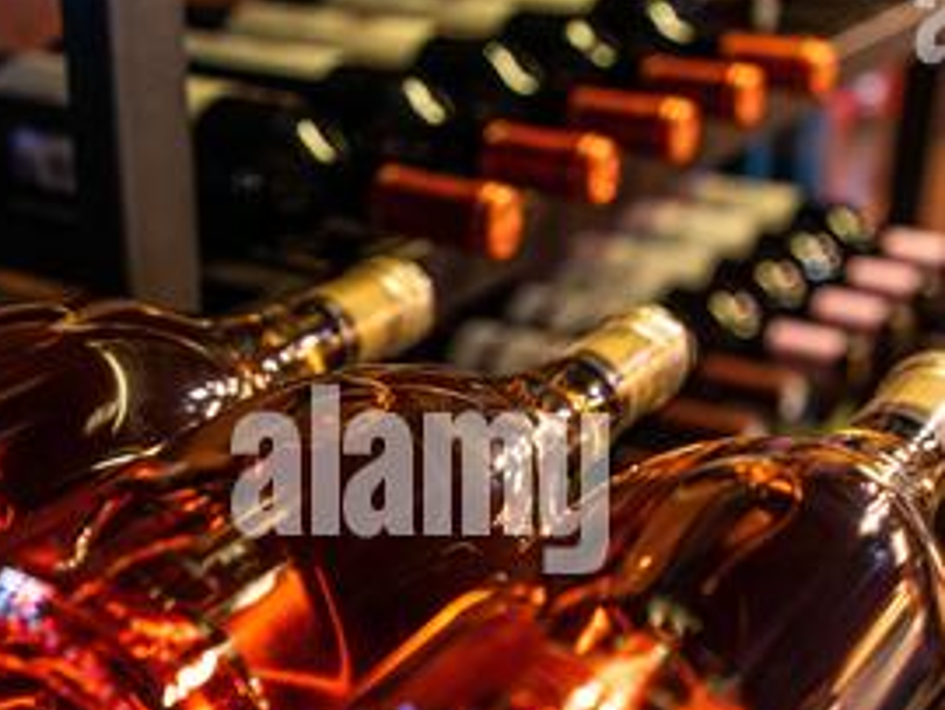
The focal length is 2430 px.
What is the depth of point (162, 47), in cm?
82.4
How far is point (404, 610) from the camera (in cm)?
66.3
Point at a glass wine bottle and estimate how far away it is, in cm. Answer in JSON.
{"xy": [656, 19], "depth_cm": 128.8}
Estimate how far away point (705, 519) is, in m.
0.654
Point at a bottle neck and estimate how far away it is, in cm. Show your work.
Pixel: (334, 323)
Endpoints: (232, 361), (432, 288)
Apparent span = sqrt((432 - 232)^2 + (361 - 288)^2) = 213 px
Real span: about 6.7 cm
Depth = focal length * real span / apparent span = 2430 * 6.7 / 213 = 76.4 cm
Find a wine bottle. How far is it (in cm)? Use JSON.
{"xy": [229, 138], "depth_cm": 107.2}
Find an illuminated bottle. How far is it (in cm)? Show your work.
Pixel: (414, 92)
Endpoints: (187, 33), (617, 166)
Apparent span = sqrt((617 - 187)^2 + (166 - 33)^2) = 450 px
Real span: about 21.2 cm
Depth = focal length * real span / apparent span = 2430 * 21.2 / 450 = 114.5 cm
